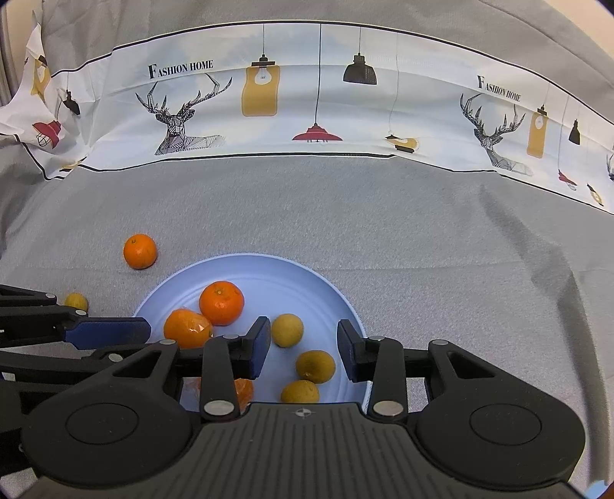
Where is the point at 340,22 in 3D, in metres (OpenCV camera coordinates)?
(0.062, -0.407, 0.371)

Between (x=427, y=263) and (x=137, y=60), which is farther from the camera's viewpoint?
(x=137, y=60)

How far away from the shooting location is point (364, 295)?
0.882ft

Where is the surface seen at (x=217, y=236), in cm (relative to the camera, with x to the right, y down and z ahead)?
(-9.7, -2.3, 31.0)

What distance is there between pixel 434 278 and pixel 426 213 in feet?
0.33

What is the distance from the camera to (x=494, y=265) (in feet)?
0.97

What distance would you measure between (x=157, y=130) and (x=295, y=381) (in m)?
0.49

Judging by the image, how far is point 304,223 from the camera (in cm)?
32.5

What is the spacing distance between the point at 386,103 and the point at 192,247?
40.3cm

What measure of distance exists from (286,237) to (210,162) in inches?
7.36

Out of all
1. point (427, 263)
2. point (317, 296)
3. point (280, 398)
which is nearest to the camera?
point (280, 398)

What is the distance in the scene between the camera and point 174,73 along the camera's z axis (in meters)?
0.41

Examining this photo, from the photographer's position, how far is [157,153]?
422 mm

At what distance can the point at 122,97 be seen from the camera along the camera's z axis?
416 millimetres

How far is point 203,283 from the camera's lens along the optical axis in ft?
0.84

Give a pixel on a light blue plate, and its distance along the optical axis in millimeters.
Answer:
(269, 276), 265 millimeters

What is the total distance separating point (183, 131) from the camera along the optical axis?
45.6 cm

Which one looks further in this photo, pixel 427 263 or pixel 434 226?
pixel 434 226
